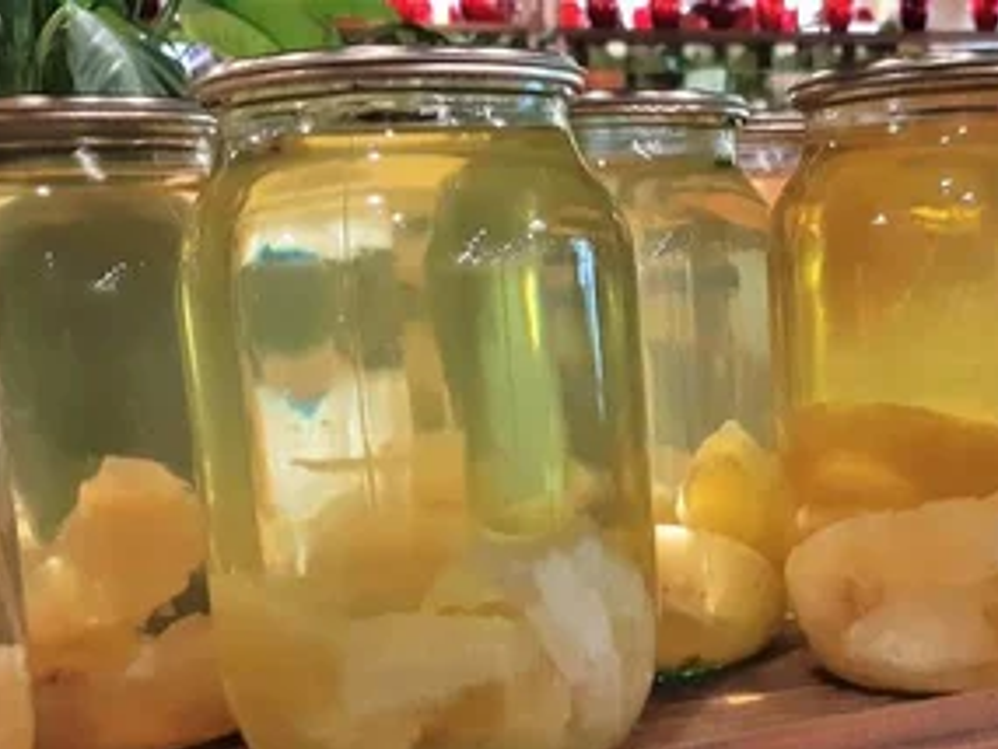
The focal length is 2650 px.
The metal jar lid @ 390,71 and the white fruit chunk @ 712,600 are 0.18 m apart.
The estimated distance from the glass jar @ 414,425 to the surface at 936,106 is 0.16 m.
Along the camera's viewing axis, the glass jar @ 414,425 is 0.62 m out.
distance from the surface at 502,218 to the surface at 961,572 is roughly 0.15 m
In this image, the depth of the metal jar lid @ 390,71 is roughly 0.60 m.
